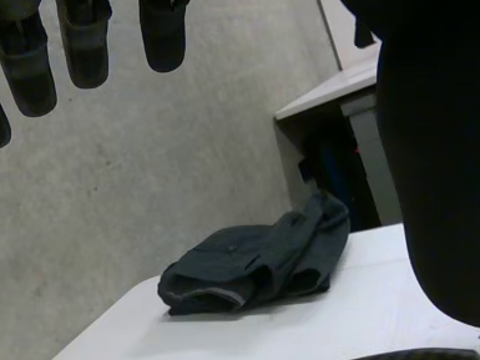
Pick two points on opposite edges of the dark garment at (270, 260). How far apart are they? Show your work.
True size ~ 27.1 cm
Edge pixels: (164, 302), (348, 231)
Apparent size = sqrt((348 - 164)**2 + (302 - 231)**2) = 197 px
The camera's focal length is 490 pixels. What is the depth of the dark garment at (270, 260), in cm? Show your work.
Distance from the camera = focal length * true size / apparent size = 490 * 27.1 / 197 = 67.4 cm
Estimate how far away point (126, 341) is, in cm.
72.8
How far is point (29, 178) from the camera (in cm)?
84.0
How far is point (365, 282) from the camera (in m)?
0.591
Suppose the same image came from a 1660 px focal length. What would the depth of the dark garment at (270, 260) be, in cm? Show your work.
Distance from the camera = focal length * true size / apparent size = 1660 * 27.1 / 197 = 228.4 cm
